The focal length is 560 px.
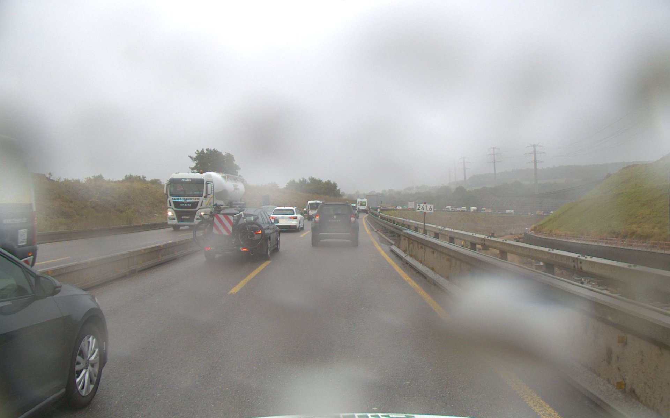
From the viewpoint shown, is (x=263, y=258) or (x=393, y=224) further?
(x=393, y=224)

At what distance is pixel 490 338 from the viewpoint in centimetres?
694

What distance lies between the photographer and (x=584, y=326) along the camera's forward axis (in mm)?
4867

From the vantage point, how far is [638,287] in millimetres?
5420

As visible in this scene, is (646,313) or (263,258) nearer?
(646,313)

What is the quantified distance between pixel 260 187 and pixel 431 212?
5.43 m

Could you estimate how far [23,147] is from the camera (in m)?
9.77

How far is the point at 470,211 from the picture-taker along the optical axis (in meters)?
16.7

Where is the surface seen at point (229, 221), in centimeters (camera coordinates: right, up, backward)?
(-282, -37, -1426)

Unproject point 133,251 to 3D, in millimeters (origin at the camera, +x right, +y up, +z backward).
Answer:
(-4630, -978, -12610)

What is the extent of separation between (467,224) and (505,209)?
1.19 metres

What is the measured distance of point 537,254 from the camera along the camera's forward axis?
697 cm

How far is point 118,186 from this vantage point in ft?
189

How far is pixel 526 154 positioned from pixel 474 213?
2.18 meters

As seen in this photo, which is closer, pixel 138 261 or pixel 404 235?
pixel 138 261

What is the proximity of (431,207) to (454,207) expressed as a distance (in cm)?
68

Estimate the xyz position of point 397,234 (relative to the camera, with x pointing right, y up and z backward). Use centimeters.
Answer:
(172, -82, -1688)

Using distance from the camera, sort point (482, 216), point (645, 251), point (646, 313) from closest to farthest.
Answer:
point (646, 313) → point (482, 216) → point (645, 251)

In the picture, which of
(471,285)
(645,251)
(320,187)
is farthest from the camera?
(645,251)

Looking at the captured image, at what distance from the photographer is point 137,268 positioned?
13502mm

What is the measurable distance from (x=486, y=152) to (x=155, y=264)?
9.64 metres

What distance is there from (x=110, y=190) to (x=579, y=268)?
55312 mm

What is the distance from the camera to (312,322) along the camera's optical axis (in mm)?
7533
